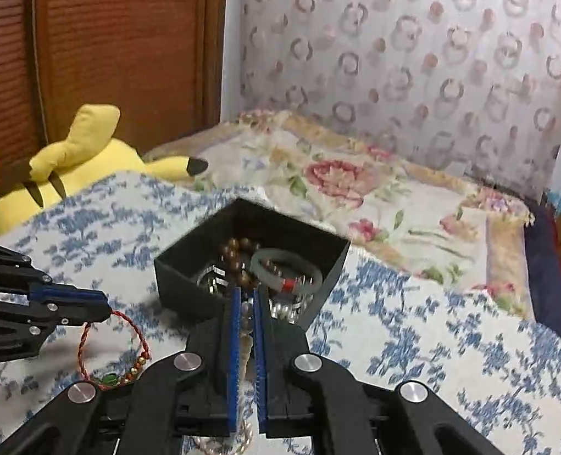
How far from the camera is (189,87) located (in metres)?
1.258

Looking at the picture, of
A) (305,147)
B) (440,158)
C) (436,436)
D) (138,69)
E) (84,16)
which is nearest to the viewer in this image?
(436,436)

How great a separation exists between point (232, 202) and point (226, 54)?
2129 mm

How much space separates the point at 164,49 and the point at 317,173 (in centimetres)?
71.1

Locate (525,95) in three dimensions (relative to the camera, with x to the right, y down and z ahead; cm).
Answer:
(143.9, -72.6, 146.2)

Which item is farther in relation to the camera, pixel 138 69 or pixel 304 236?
pixel 138 69

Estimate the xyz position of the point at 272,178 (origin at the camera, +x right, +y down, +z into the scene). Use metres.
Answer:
(-0.026, -0.157, 1.087)

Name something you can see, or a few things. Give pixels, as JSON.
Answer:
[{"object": "pearl strand", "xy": [246, 350]}, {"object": "box", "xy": [249, 259]}, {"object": "red bracelet", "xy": [114, 350]}]

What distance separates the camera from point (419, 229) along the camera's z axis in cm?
96.7

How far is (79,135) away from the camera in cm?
59.6

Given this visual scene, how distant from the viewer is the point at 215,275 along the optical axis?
0.314 meters

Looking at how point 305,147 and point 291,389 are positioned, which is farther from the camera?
point 305,147

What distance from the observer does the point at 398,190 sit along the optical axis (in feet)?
3.758

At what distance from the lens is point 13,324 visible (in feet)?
0.473

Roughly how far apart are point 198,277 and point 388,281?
20.1cm

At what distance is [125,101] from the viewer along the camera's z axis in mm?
981

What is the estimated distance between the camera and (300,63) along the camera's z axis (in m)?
2.001

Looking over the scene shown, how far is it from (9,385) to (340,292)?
1.063 feet
